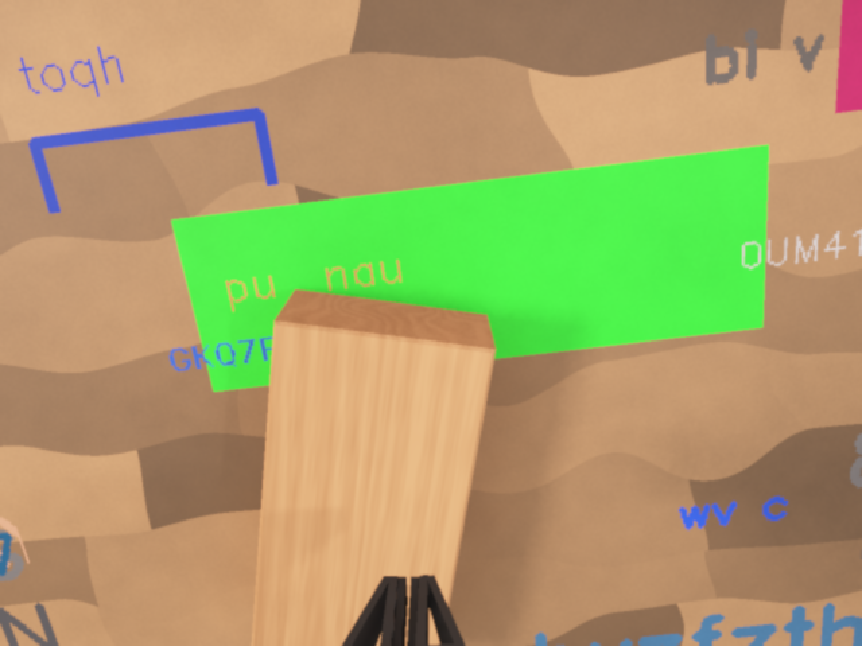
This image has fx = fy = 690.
sideways and up-down end effector shift to point x=676, y=252 - 3 inches right, 2 inches up
sideways and up-down end effector shift to point x=125, y=148 - 3 inches left, 4 inches up
sideways and up-down end effector shift to point x=80, y=637 - 5 inches left, 3 inches down
